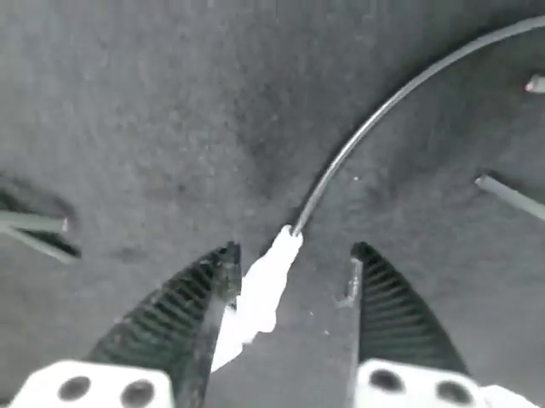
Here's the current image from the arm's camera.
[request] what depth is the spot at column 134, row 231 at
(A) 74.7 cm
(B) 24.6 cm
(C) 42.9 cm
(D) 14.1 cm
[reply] (D)
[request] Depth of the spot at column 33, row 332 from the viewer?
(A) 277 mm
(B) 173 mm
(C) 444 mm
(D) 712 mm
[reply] (B)
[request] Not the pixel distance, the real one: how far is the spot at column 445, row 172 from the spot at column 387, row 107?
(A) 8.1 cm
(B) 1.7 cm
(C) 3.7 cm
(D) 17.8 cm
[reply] (C)
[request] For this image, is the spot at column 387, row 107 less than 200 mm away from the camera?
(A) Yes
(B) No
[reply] (A)
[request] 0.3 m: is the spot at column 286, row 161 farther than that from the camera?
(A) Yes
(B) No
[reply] (B)
